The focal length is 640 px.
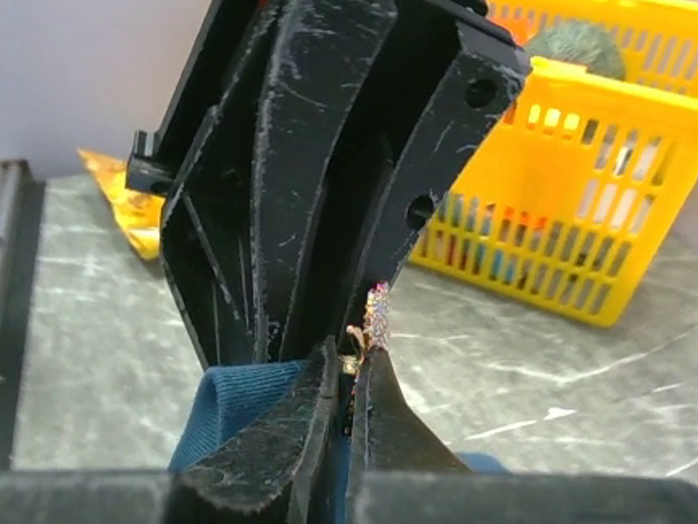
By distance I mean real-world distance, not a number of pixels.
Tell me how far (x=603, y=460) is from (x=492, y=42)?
42.0cm

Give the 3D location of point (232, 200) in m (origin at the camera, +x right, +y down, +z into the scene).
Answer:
(-0.033, -0.017, 0.182)

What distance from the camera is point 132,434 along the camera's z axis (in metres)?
0.485

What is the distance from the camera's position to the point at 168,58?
785 millimetres

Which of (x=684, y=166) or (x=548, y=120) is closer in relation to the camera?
(x=684, y=166)

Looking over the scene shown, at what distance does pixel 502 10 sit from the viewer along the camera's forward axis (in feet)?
2.451

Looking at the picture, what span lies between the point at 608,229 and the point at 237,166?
0.434 metres

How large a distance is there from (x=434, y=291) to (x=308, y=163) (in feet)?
1.657

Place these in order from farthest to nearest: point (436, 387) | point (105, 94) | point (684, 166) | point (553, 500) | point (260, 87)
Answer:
point (105, 94), point (436, 387), point (684, 166), point (260, 87), point (553, 500)

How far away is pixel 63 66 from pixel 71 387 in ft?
1.391

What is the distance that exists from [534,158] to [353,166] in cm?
38.9

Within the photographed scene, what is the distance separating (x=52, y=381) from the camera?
1.725 ft

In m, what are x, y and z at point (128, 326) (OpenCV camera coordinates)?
(-0.201, 0.059, 0.582)

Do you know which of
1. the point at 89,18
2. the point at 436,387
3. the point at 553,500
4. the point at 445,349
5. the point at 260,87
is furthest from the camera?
the point at 89,18

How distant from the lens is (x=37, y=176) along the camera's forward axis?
0.832 m

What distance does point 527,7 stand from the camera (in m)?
0.732

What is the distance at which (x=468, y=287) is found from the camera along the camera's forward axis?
645 millimetres

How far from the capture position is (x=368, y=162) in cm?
16.4

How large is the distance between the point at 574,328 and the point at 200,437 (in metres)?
0.518

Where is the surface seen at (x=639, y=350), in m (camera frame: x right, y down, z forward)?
(0.272, 0.083, 0.580)

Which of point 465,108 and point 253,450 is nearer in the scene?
point 253,450

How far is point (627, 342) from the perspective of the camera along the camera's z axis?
590 mm

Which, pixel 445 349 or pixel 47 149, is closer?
pixel 445 349
